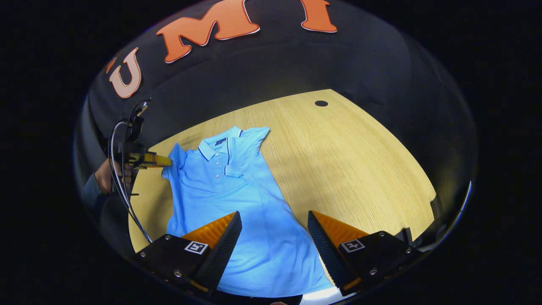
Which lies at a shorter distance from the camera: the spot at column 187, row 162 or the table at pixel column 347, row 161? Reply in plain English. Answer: The table at pixel column 347, row 161 is closest.
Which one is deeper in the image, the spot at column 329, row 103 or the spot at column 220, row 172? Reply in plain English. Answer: The spot at column 329, row 103 is the farther one.
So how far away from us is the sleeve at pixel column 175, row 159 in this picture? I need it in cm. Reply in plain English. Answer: Its depth is about 36.2 cm.
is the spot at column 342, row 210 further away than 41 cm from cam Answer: Nope
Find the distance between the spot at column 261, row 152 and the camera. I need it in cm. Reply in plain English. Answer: Maybe 35.9 cm.
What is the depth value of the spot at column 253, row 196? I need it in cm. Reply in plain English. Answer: Approximately 27.4 cm.
